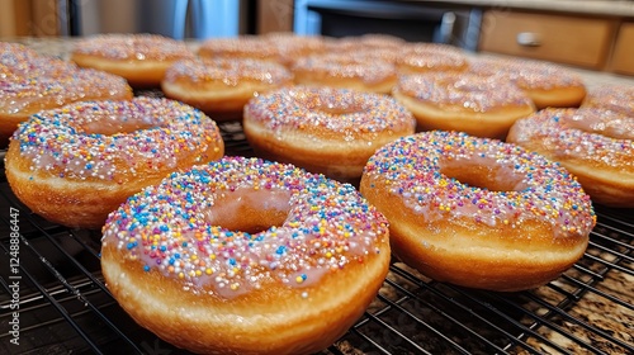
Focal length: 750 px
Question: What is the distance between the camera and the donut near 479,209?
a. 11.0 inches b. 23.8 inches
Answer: a.

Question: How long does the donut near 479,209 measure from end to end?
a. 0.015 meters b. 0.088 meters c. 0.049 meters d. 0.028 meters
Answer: b.

